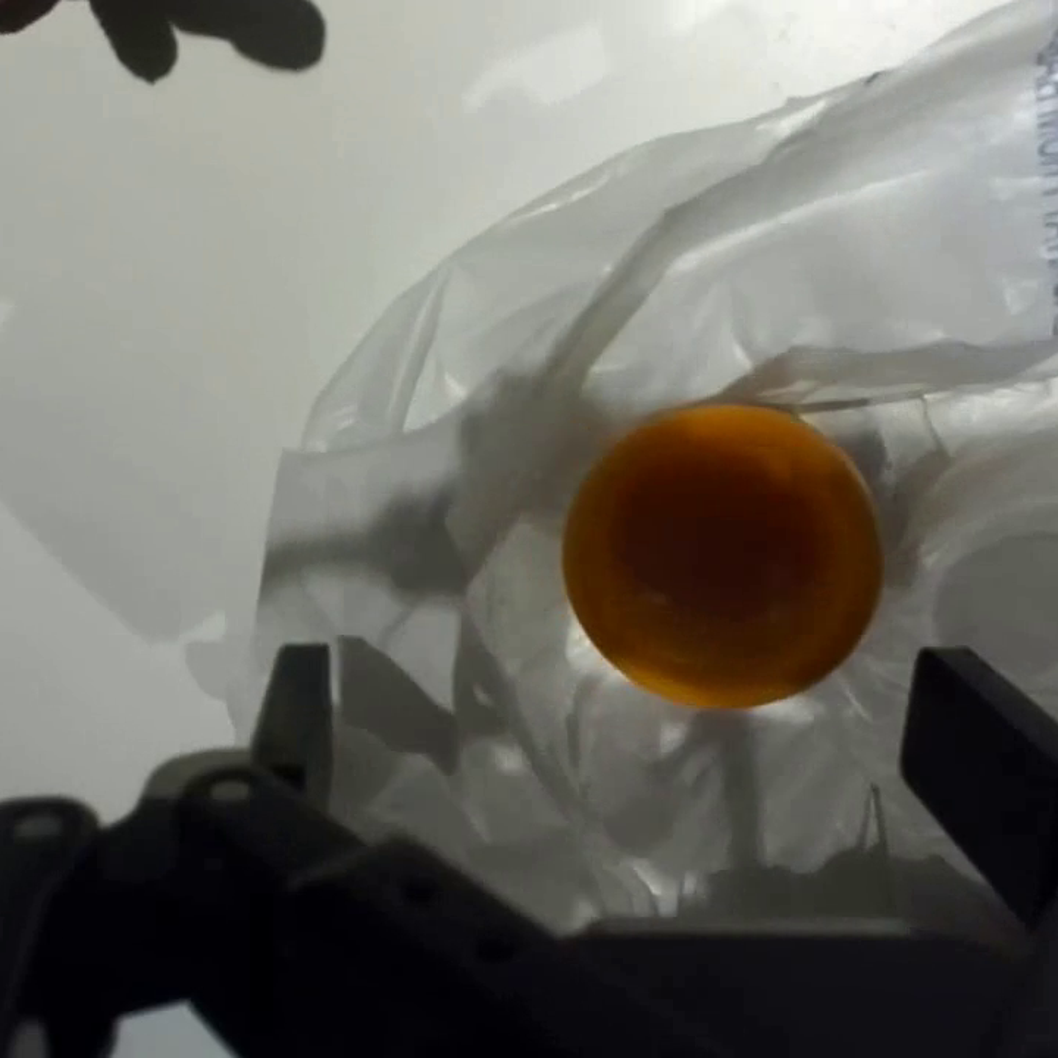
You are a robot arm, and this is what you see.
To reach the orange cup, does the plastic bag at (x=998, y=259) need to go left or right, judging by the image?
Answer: left
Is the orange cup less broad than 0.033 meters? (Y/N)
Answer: N
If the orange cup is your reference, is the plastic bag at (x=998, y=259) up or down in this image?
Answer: up
